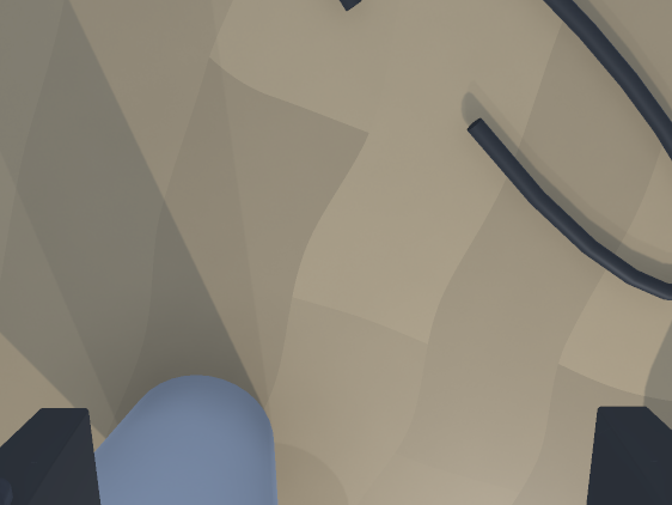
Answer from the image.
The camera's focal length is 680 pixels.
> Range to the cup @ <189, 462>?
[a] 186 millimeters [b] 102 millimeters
a
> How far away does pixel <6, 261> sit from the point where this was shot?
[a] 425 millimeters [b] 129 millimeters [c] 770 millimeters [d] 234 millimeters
d
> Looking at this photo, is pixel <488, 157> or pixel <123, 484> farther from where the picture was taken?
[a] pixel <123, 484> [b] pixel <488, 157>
b
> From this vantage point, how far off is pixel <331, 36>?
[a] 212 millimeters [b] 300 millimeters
a
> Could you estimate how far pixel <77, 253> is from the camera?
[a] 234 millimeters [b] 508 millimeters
a
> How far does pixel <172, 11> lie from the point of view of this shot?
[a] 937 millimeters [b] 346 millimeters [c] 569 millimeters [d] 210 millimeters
d
